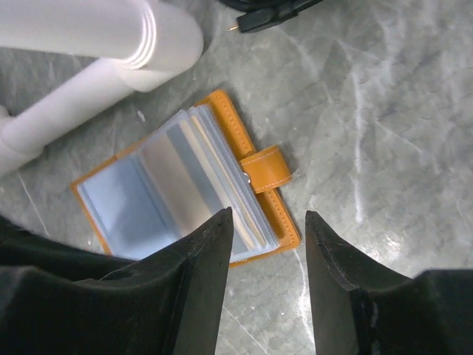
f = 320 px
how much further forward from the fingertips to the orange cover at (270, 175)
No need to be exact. roughly 3 centimeters
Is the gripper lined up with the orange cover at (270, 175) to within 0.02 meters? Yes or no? yes
